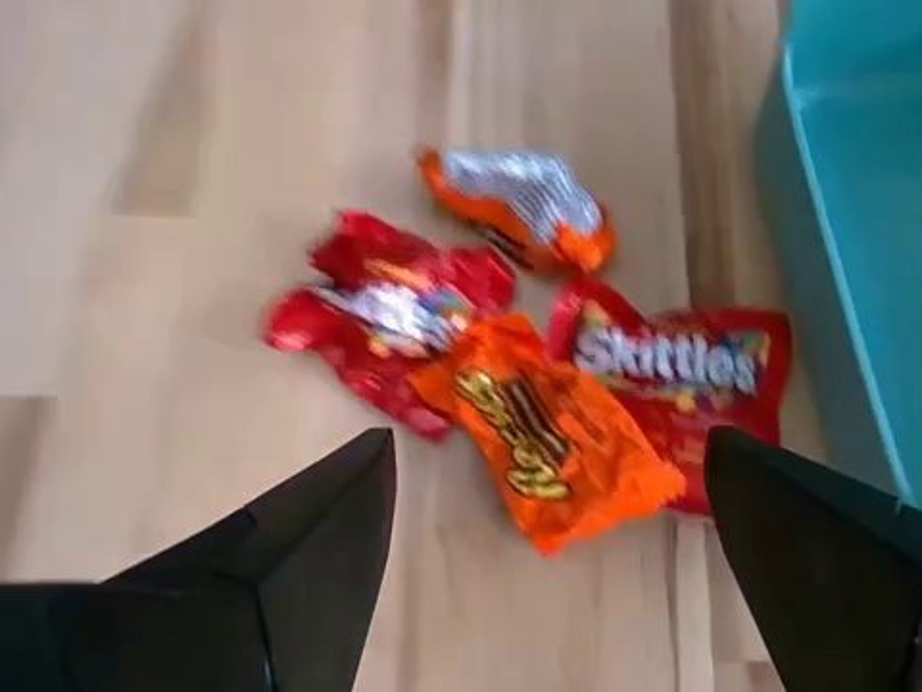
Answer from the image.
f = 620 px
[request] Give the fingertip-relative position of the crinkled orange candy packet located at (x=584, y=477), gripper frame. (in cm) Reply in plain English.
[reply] Head 1.3 cm right, 4.1 cm down and 5.7 cm forward.
